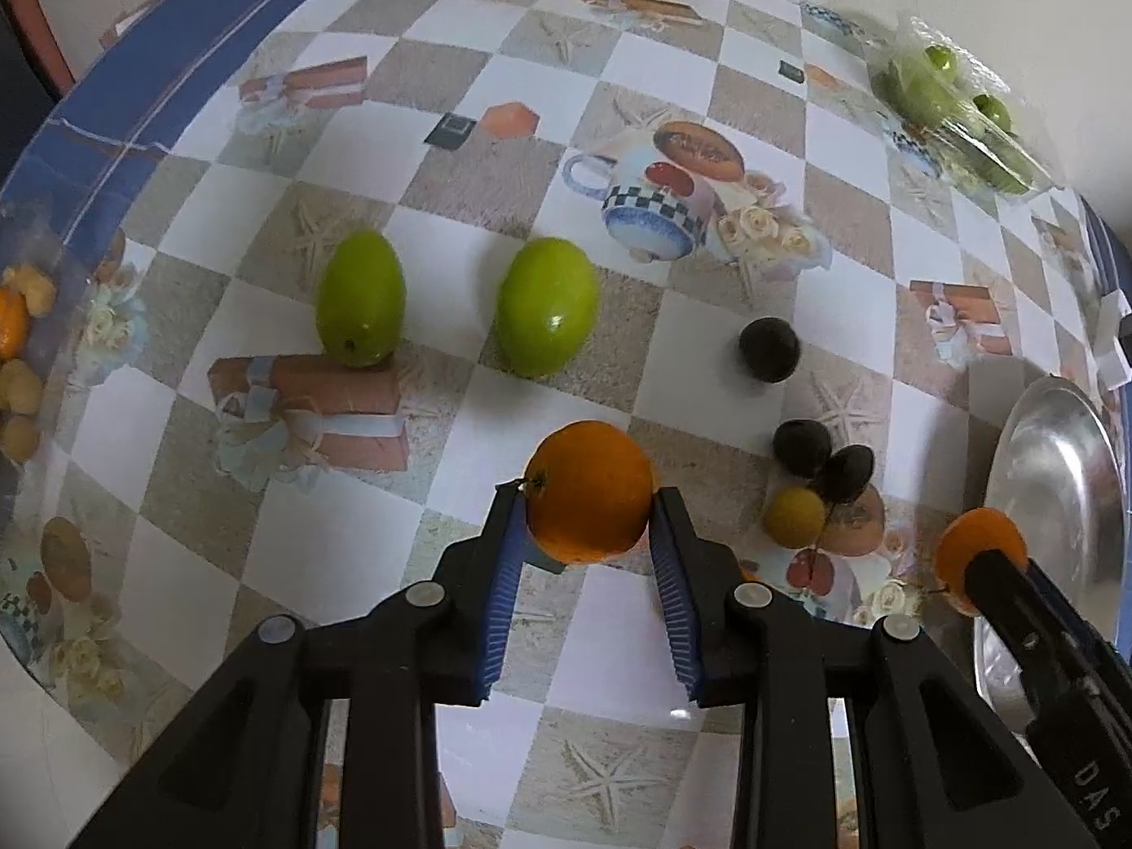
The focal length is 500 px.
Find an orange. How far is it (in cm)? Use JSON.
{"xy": [588, 479], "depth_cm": 11.6}
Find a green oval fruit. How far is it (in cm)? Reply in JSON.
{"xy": [362, 289], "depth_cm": 17.1}
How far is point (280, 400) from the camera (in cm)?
18.5
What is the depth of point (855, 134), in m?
0.286
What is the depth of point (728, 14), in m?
0.315
